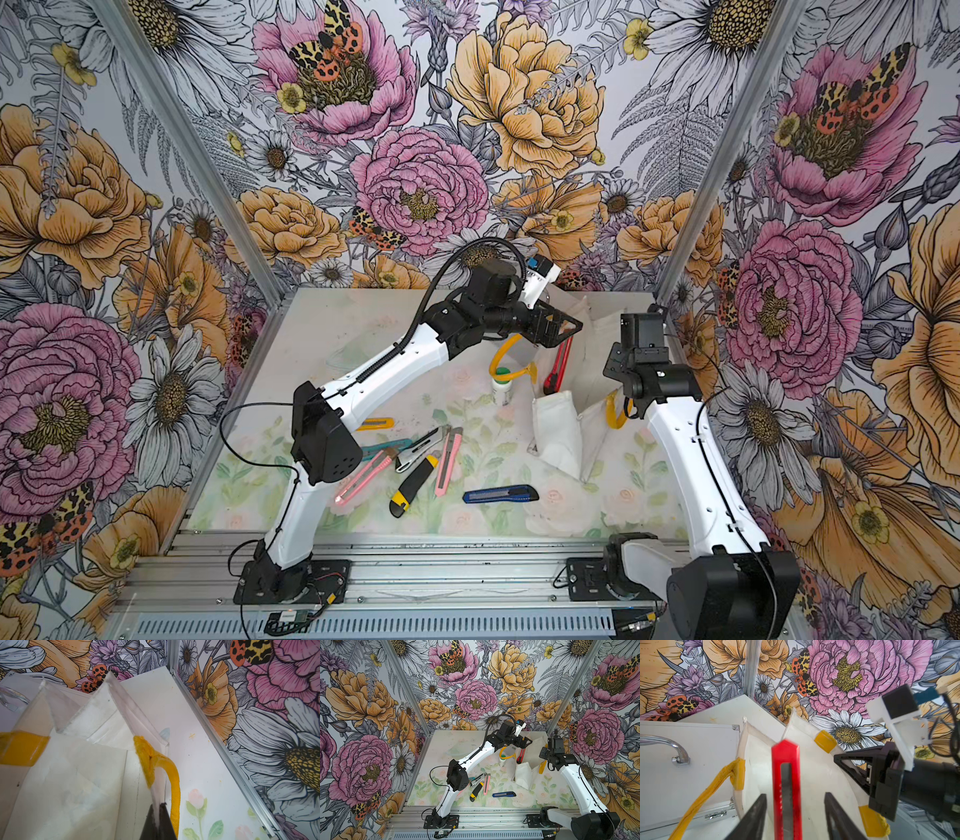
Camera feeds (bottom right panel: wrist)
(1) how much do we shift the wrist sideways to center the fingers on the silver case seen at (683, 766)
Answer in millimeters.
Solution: 185mm to the left
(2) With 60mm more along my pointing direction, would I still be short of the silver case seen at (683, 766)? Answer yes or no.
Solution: Yes
